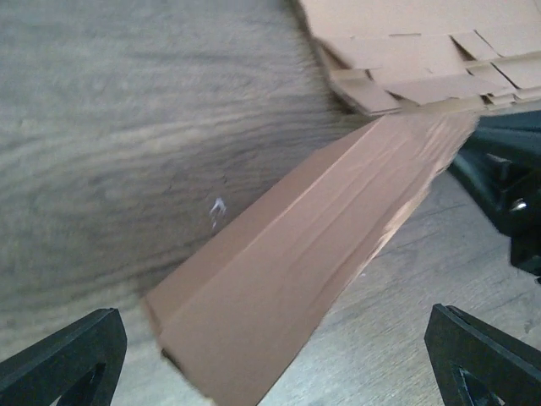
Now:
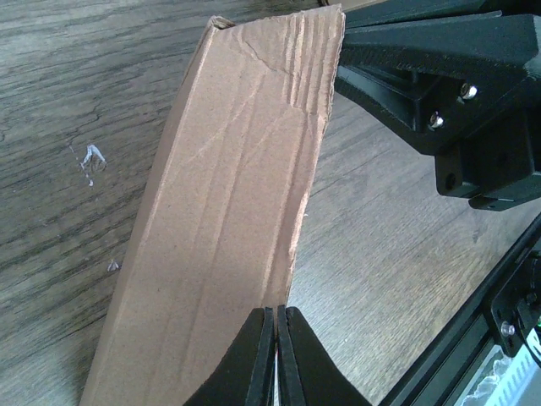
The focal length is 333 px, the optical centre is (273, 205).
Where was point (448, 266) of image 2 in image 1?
hidden
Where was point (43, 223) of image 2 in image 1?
[181, 245]
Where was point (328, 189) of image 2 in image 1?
[383, 256]
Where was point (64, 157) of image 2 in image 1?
[201, 204]
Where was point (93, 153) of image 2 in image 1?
[219, 204]
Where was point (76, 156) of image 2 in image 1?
[208, 205]
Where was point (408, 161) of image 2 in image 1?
[455, 245]
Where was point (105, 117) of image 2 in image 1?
[229, 181]
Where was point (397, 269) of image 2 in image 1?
hidden
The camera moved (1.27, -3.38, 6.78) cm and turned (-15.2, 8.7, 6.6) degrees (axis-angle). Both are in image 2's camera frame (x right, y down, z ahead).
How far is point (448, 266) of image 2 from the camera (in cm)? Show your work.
Same point in image 1: hidden, so can't triangulate
Estimated depth ≈ 32.8 cm
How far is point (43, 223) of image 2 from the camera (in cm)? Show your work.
Same point in image 1: (181, 245)
Lens distortion: small
Without the rotation = (181, 245) rotated by (15.2, -8.7, -6.6) degrees = (124, 170)
Shift in x = 124 - 43 = 81 px
Pixels from centre = 124 - 273 = -149 px
Depth = (focal length × move right - pixels from centre × move ahead) / shift = (333 × 1.27 - (-149) × 6.78) / 81 = (422.91 - (-1010.22)) / 81 = 1433.13 / 81 = 17.7 cm
